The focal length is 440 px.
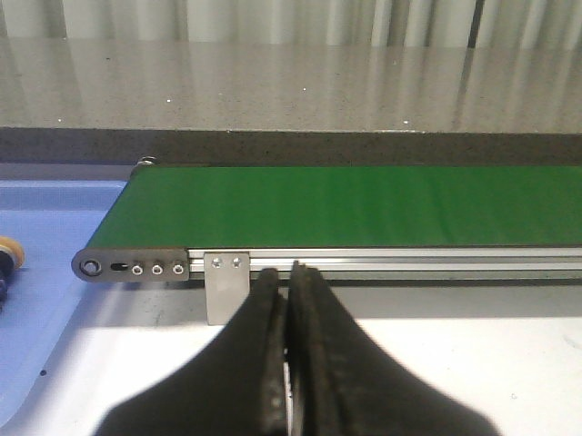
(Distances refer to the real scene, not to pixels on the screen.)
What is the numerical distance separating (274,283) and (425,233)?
0.857ft

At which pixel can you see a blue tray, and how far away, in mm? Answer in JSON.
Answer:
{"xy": [50, 228], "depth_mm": 470}

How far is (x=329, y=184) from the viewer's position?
1.397 feet

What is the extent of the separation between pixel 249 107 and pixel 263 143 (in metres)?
0.093

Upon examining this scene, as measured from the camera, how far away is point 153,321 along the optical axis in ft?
1.160

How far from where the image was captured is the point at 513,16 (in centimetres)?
108.3

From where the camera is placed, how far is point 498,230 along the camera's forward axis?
0.357 meters

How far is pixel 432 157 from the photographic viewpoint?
0.513 metres

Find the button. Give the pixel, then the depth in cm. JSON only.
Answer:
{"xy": [8, 251], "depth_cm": 38.2}

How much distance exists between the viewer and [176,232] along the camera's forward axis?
34.2cm

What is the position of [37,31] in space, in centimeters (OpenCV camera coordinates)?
(-59.6, -39.1, 105.5)

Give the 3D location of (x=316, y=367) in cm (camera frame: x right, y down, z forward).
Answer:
(0.4, 2.9, 7.6)

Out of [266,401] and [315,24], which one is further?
[315,24]

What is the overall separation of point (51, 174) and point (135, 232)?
23.0cm

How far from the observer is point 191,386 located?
6.6 cm

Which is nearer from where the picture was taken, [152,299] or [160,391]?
[160,391]

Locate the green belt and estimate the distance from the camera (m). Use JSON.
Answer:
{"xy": [365, 205], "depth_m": 0.390}

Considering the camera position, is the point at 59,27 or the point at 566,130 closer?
the point at 566,130

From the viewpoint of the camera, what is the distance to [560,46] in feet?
3.650
